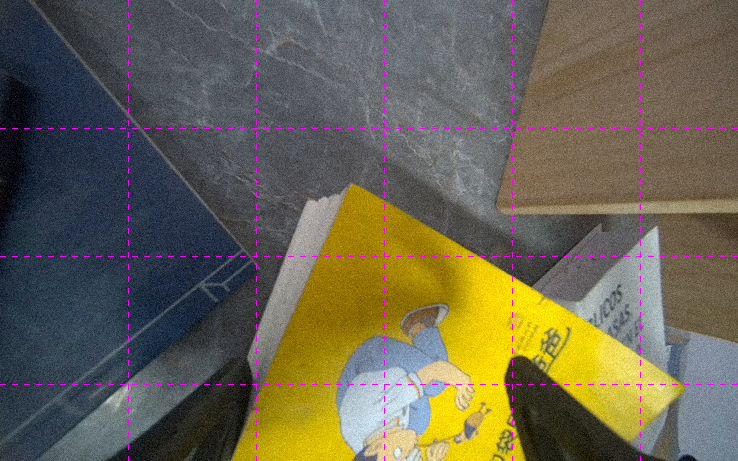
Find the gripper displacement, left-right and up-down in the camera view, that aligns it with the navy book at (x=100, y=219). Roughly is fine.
Jog 9cm left and 5cm up.

